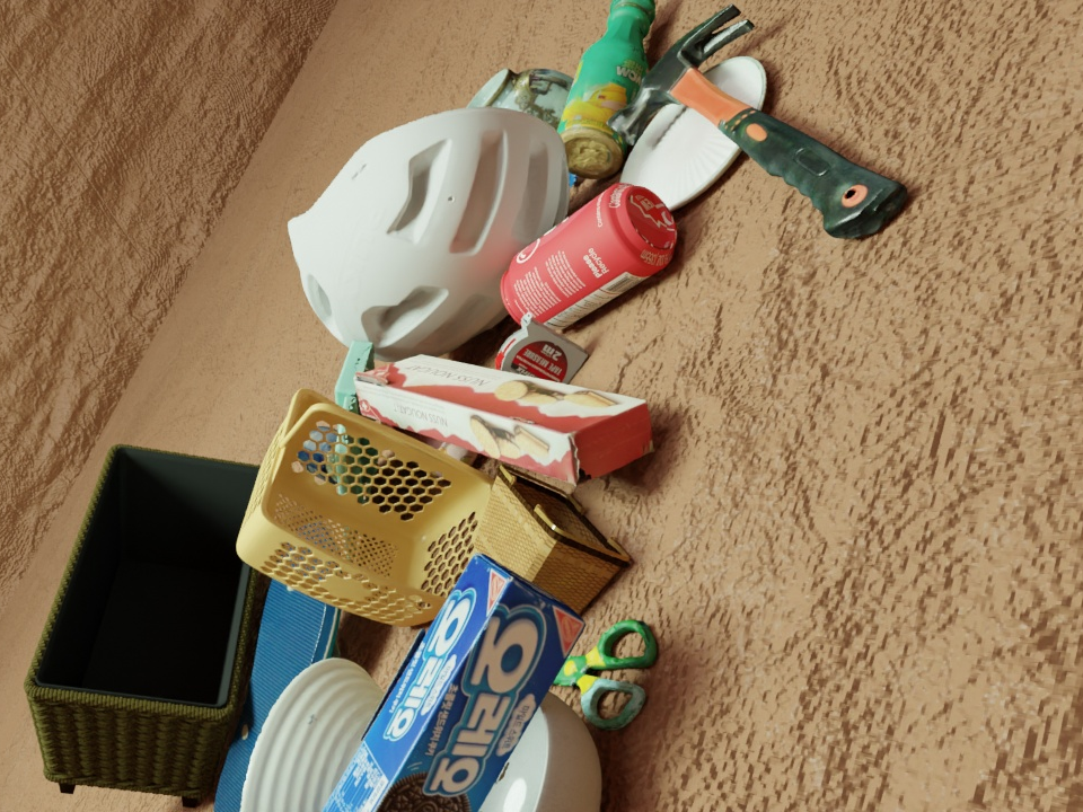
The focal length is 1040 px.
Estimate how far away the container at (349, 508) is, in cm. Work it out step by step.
Opposite edges: (258, 469), (465, 567)
True size ≈ 17.6 cm
Apparent size = √((465 − 258)² + (567 − 469)²) = 229 px
Distance from the camera = focal length × true size / apparent size = 1040 × 17.6 / 229 = 79.9 cm
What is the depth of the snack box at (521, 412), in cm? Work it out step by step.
Opposite edges: (354, 386), (652, 447)
True size ≈ 22.9 cm
Apparent size = √((652 − 354)² + (447 − 386)²) = 304 px
Distance from the camera = focal length × true size / apparent size = 1040 × 22.9 / 304 = 78.3 cm
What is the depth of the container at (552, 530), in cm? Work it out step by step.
Opposite edges: (492, 483), (627, 566)
True size ≈ 10.7 cm
Apparent size = √((627 − 492)² + (566 − 483)²) = 158 px
Distance from the camera = focal length × true size / apparent size = 1040 × 10.7 / 158 = 70.4 cm
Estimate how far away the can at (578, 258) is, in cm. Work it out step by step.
Opposite edges: (509, 316), (669, 210)
True size ≈ 15.5 cm
Apparent size = √((669 − 509)² + (316 − 210)²) = 192 px
Distance from the camera = focal length × true size / apparent size = 1040 × 15.5 / 192 = 84.0 cm
